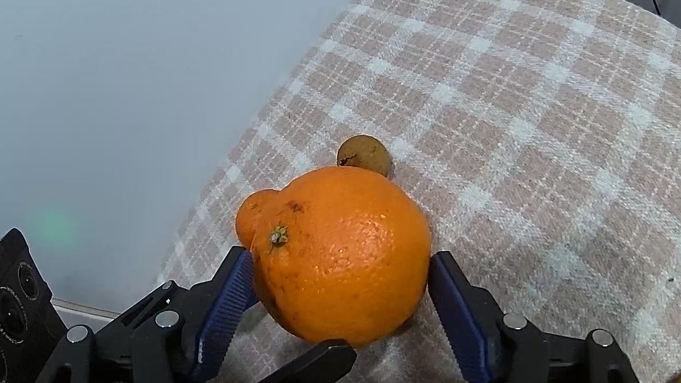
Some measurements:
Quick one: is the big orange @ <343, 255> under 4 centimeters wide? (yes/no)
No.
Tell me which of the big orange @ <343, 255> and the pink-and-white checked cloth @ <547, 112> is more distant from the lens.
The pink-and-white checked cloth.
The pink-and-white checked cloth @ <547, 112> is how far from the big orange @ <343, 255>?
11.0 centimeters.
